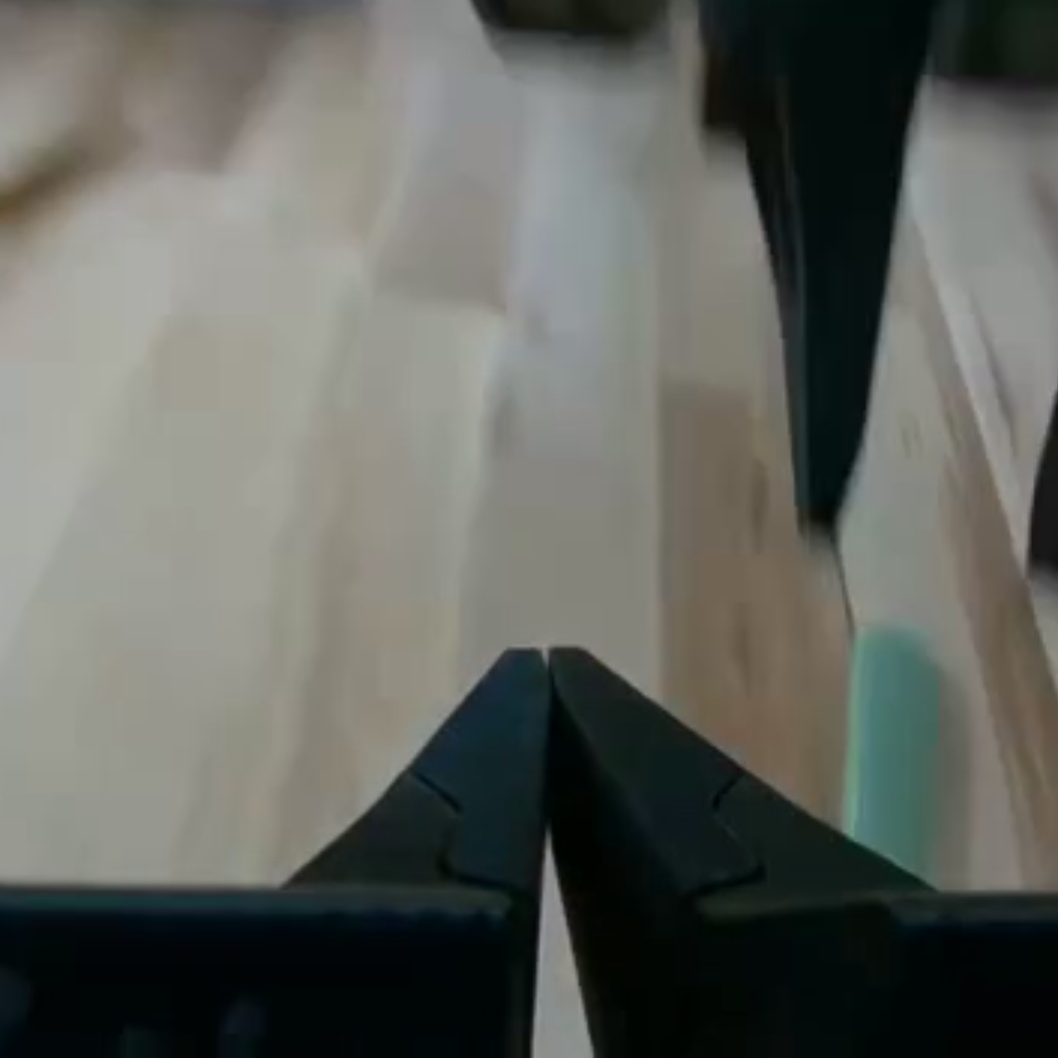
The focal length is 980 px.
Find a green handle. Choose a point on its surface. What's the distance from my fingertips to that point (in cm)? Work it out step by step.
Where the fingertips would meet: pixel (554, 696), depth ≈ 11.0 cm
Green handle: pixel (894, 741), depth ≈ 20.0 cm
Ahead = object depth - fingertip depth = 20.0 - 11.0 = 9.0 cm
Right of the fingertips ≈ 7.9 cm
Down from the fingertips ≈ 2.5 cm
Total distance = sqrt(ahead^2 + right^2 + down^2) = sqrt(9.0^2 + 7.9^2 + 2.5^2) = 12.2 cm
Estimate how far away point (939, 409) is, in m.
0.27
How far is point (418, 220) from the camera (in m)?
0.30
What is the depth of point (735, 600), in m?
0.22
